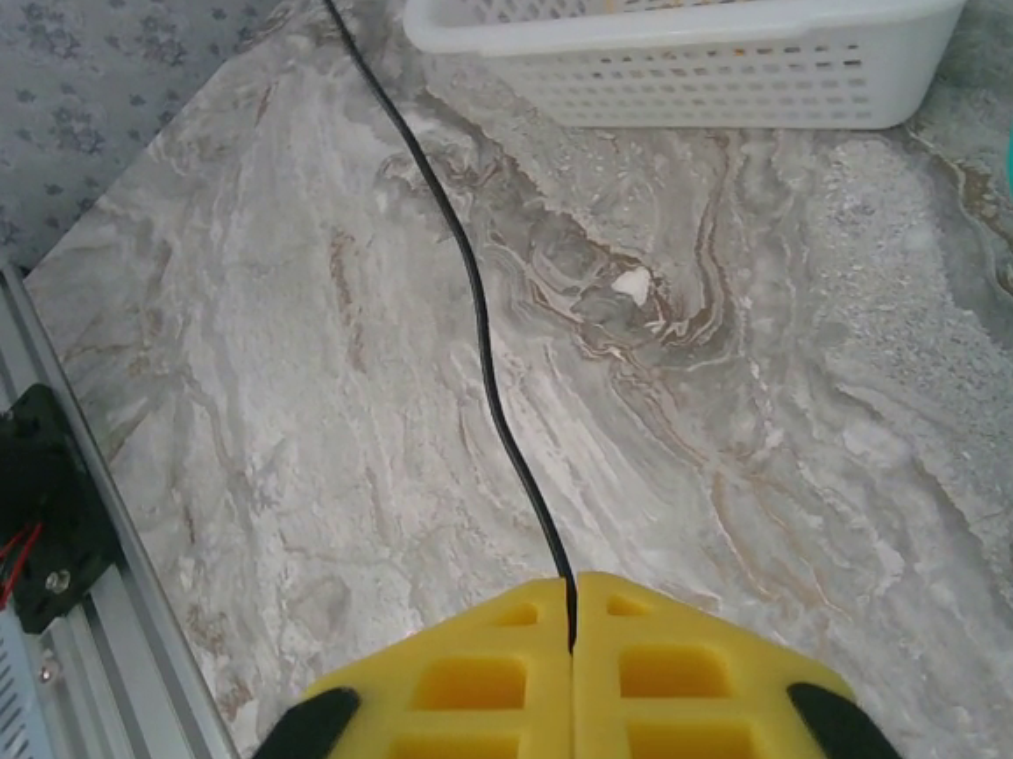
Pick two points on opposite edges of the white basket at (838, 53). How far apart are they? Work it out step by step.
Physical size ≈ 23.2 cm
Edges: (405, 28), (952, 28)
Size in the image = 952 − 405 = 547 px
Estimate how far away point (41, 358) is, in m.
0.55
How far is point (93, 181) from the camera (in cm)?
65.3
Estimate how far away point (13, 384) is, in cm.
54.6
